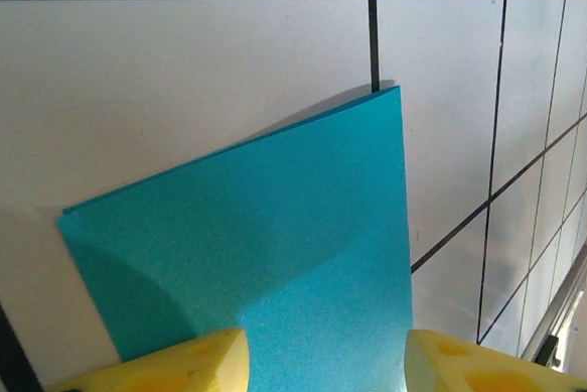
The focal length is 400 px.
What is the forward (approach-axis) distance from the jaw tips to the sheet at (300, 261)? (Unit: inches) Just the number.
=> 0.7
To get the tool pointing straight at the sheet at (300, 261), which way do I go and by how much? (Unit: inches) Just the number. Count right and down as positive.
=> [-0.2, -0.4]
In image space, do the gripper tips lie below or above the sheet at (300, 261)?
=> below
